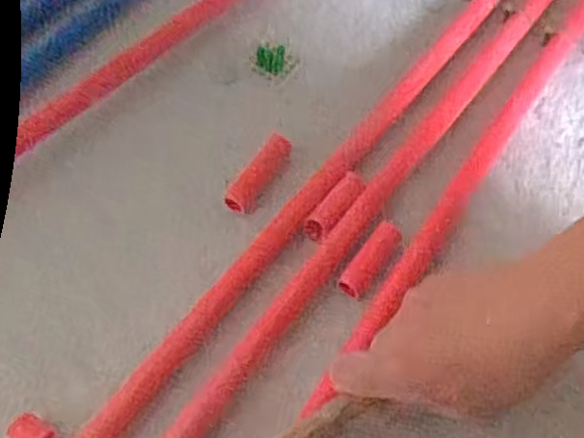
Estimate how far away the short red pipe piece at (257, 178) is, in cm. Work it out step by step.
Opposite edges: (286, 139), (230, 210)
Real size ≈ 7.0 cm
Size in the image = √((286 - 230)² + (210 - 139)²) = 90 px
Focal length ≈ 660 px
Distance from the camera = focal length · real size / size in the image = 660 · 7.0 / 90 = 51.3 cm
